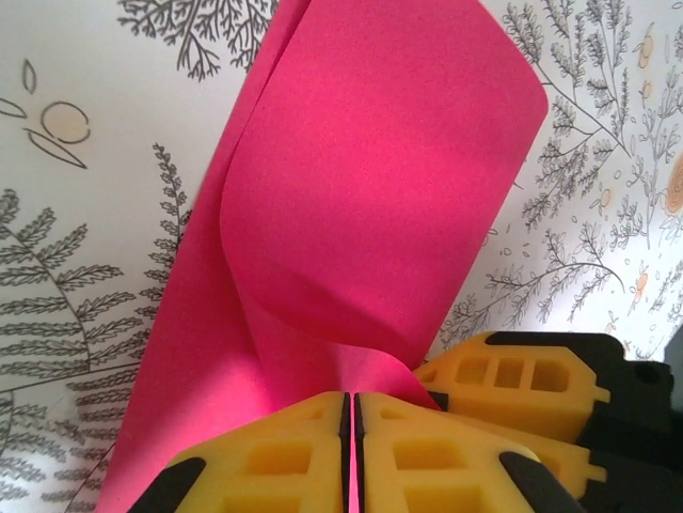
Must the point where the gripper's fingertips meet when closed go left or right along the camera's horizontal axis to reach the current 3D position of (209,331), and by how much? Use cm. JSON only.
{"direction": "left", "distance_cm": 3.5}

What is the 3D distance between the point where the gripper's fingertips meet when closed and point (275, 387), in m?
0.029

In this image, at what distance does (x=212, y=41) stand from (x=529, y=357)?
0.119 meters

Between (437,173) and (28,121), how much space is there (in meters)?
0.103

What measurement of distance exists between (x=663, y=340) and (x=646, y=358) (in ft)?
0.091

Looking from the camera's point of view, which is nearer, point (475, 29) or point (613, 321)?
point (475, 29)

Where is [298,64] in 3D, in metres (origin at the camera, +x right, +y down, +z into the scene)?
(-0.011, -0.045, 0.097)

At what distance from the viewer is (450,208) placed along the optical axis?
138 millimetres

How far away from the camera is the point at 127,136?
0.081 meters

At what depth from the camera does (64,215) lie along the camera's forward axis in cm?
7.9

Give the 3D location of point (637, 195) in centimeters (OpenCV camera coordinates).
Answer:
(15.9, -3.4, 22.4)

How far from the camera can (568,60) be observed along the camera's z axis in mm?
158

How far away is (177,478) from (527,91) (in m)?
0.154

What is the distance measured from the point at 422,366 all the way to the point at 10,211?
12.1cm

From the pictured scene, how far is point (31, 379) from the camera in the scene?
0.270 ft

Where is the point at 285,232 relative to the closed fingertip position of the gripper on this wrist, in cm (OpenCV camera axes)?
(-1.7, -4.1, 1.2)

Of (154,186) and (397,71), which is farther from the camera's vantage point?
(397,71)

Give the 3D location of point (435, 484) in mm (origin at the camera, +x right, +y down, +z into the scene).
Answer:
(13, 31, 57)

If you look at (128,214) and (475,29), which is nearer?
(128,214)

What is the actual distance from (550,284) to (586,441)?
3.69 inches

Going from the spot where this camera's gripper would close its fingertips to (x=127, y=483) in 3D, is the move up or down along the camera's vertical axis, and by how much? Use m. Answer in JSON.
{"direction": "down", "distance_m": 0.020}

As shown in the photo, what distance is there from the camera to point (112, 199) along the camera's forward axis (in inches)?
3.25

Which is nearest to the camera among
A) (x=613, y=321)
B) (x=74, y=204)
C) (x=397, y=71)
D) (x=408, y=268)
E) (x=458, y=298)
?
(x=74, y=204)

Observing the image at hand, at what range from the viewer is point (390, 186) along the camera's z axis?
121mm

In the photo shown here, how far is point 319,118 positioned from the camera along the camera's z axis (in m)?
0.104

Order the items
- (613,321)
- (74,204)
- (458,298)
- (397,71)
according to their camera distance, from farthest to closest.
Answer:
(613,321) > (458,298) > (397,71) > (74,204)

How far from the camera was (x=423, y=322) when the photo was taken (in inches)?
5.71
